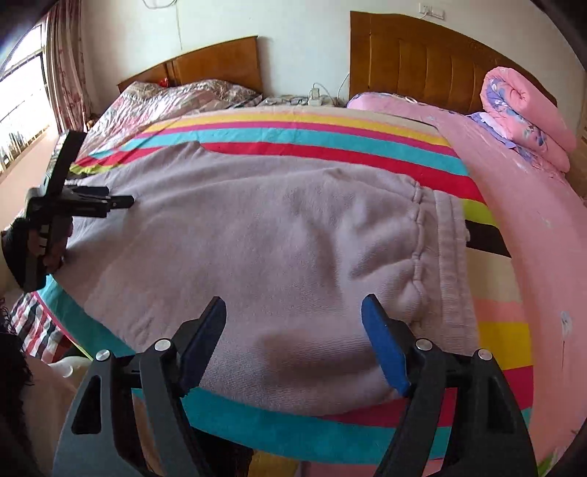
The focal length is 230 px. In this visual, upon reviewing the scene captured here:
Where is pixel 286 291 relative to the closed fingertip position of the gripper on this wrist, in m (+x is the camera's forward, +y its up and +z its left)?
(0.034, 0.002, 0.008)

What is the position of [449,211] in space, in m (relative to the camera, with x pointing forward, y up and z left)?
(0.184, 0.031, -0.150)

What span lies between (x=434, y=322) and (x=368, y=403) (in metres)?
0.07

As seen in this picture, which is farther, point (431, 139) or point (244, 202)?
point (431, 139)

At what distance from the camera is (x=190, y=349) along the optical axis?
69 mm

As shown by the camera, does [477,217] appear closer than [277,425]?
No

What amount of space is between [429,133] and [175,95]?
5.152 ft

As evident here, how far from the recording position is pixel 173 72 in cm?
125.0

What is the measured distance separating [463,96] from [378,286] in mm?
1561

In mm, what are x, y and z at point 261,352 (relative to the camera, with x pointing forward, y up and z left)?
(128, -67, 21)

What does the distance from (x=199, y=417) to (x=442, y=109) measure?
4.970 ft

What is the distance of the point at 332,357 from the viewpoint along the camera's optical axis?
12.2 cm

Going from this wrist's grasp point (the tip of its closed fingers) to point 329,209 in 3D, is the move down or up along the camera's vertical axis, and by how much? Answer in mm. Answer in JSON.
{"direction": "up", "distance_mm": 66}

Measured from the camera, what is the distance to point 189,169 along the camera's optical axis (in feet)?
0.93

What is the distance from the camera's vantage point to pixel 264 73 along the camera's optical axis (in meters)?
1.28

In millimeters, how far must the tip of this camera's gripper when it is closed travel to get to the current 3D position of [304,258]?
57

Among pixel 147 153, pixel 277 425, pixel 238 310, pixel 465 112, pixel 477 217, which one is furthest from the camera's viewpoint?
pixel 465 112

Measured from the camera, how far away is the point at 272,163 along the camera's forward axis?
0.26m

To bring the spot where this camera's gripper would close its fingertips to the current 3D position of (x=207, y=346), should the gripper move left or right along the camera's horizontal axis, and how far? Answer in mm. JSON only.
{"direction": "left", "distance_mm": 39}

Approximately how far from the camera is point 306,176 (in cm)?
22.2

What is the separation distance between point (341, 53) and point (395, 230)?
1537 millimetres

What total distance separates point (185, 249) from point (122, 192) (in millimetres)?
214

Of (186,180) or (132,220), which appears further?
(186,180)

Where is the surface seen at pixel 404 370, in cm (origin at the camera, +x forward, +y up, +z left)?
(6.3, -4.4, -3.7)

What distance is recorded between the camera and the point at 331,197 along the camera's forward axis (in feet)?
0.66

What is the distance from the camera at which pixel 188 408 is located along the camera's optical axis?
114mm

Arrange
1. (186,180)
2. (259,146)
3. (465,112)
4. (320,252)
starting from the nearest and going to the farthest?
(320,252) → (186,180) → (259,146) → (465,112)
